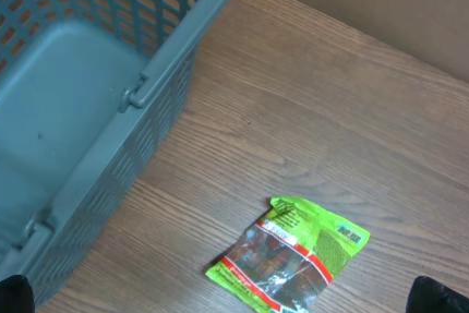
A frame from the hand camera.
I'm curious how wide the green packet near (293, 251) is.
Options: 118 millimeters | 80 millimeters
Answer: 118 millimeters
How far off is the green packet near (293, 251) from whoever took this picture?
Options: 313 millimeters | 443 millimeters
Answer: 443 millimeters
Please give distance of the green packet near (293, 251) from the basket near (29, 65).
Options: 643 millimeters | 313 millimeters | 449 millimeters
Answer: 449 millimeters
